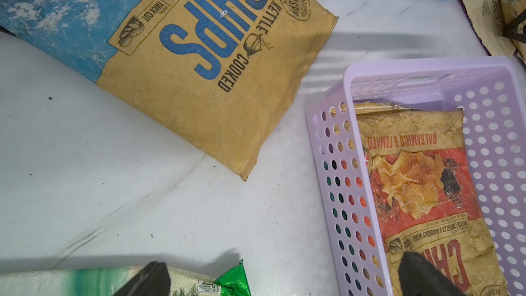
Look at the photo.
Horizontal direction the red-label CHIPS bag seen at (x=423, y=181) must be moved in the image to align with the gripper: left.
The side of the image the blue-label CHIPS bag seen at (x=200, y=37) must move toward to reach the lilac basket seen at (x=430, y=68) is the right.
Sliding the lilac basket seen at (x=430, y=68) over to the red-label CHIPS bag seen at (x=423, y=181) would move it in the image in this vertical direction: down.
